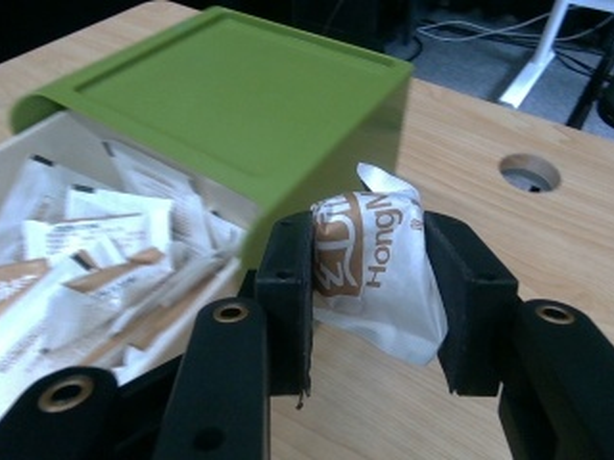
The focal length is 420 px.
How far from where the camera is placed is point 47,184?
207 millimetres

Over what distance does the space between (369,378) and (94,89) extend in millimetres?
206

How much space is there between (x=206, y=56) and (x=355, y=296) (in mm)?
188

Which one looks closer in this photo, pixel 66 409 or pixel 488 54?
pixel 66 409

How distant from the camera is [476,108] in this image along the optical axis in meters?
0.40

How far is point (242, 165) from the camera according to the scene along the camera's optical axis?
16.3cm

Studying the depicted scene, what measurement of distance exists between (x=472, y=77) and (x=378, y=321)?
1.67m

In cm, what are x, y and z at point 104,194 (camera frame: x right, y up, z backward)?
(-10.3, 1.8, -21.7)

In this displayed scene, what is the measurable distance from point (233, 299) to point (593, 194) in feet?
1.14

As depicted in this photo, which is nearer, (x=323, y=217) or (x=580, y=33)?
(x=323, y=217)

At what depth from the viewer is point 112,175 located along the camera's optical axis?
239mm

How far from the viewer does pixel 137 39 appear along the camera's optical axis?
51.9cm

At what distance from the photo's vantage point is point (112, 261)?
201 millimetres

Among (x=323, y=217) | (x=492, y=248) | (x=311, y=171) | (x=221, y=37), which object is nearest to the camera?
(x=323, y=217)

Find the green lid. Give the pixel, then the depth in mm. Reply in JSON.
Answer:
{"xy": [236, 94], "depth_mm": 199}

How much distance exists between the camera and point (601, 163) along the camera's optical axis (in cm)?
34.4

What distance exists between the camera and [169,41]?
233 millimetres

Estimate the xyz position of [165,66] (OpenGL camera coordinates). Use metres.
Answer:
(-0.073, 0.085, -0.219)
